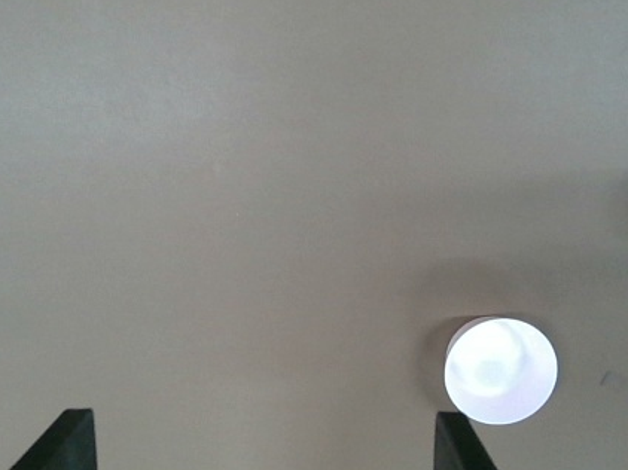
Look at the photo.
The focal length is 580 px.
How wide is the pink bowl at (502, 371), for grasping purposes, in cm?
12 cm
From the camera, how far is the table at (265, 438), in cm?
68 cm
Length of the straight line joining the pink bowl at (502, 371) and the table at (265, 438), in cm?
28 cm
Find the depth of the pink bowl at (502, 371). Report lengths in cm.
64 cm
